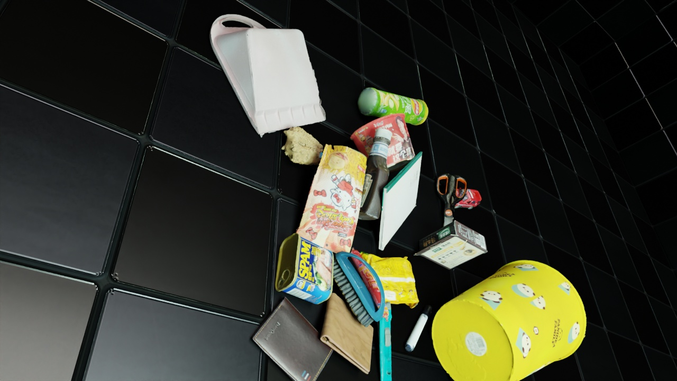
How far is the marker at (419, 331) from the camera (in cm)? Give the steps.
Opposite edges: (428, 305), (407, 351)
Actual size across the view ≈ 10.3 cm
Size in the image = √((428 - 407)² + (351 - 305)²) = 51 px
Focal length ≈ 490 px
Distance from the camera = focal length × actual size / size in the image = 490 × 10.3 / 51 = 99.0 cm
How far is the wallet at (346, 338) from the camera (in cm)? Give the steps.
Opposite edges: (332, 293), (367, 373)
Actual size across the view ≈ 15.3 cm
Size in the image = √((367 - 332)² + (373 - 293)²) = 87 px
Distance from the camera = focal length × actual size / size in the image = 490 × 15.3 / 87 = 86.2 cm
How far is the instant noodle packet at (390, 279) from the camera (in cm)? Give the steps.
Opposite edges: (360, 253), (415, 306)
Actual size across the view ≈ 15.2 cm
Size in the image = √((415 - 360)² + (306 - 253)²) = 76 px
Distance from the camera = focal length × actual size / size in the image = 490 × 15.2 / 76 = 98.0 cm
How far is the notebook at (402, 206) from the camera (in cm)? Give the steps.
Opposite edges: (421, 152), (381, 250)
Actual size across the view ≈ 23.4 cm
Size in the image = √((421 - 381)² + (250 - 152)²) = 106 px
Distance from the camera = focal length × actual size / size in the image = 490 × 23.4 / 106 = 108.2 cm
